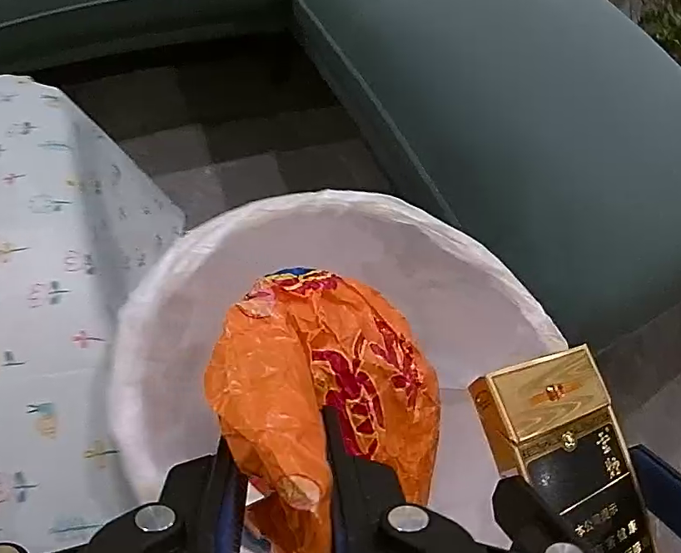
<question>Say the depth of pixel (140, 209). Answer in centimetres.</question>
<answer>Around 45.5 cm</answer>
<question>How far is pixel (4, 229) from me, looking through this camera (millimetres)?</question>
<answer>Around 266 mm</answer>
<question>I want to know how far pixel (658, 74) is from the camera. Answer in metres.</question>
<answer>Around 0.726 m</answer>
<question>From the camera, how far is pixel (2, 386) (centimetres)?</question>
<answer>Around 21.8 cm</answer>
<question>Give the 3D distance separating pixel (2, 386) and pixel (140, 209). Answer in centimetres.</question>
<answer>Around 26.7 cm</answer>
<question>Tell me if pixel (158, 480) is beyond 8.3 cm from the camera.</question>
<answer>Yes</answer>
